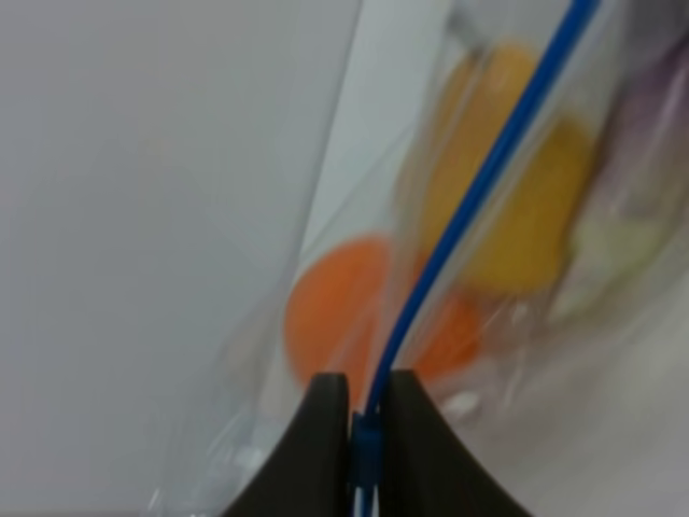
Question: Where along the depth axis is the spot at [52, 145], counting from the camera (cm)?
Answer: 36.8 centimetres

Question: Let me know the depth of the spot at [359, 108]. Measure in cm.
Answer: 40.8 centimetres

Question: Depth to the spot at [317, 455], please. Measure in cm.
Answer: 9.1 centimetres

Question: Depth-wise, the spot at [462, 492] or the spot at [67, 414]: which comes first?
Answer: The spot at [462, 492]

